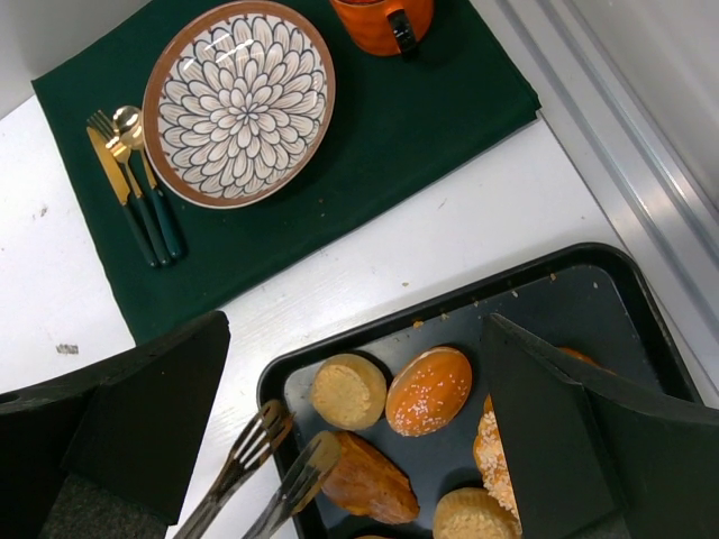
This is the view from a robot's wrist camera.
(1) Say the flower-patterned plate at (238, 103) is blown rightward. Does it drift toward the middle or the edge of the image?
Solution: the middle
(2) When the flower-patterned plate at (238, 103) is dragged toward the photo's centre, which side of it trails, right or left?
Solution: left
